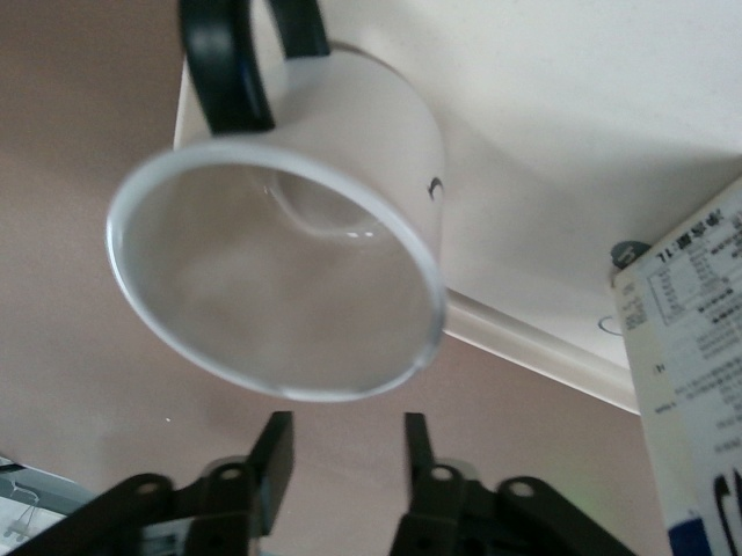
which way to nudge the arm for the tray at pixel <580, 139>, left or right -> right
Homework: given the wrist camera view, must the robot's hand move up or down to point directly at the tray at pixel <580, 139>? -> up
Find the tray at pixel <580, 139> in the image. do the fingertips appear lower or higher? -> lower
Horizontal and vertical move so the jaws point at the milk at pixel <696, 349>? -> right by 12.2 cm, up by 4.0 cm
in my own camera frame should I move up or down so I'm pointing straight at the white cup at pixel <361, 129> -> up
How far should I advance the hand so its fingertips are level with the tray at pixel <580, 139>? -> around 1.2 cm
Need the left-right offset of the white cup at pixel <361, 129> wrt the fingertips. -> right by 0.7 cm
